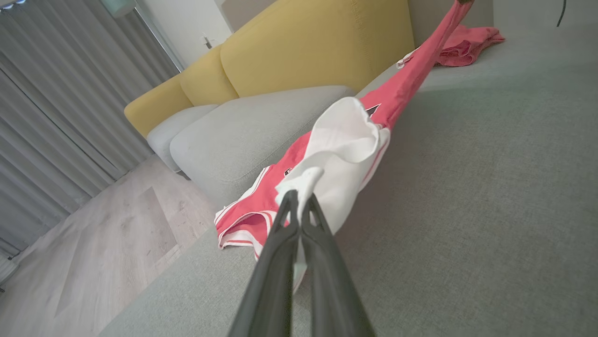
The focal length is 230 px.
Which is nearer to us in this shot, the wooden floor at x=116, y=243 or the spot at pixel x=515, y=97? spot at pixel x=515, y=97
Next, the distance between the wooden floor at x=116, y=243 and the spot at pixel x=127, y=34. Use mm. 2663
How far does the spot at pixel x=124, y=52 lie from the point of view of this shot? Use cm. 269.3
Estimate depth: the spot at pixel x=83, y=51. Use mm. 2464
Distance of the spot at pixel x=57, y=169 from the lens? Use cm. 253.5
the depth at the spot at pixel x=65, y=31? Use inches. 91.7
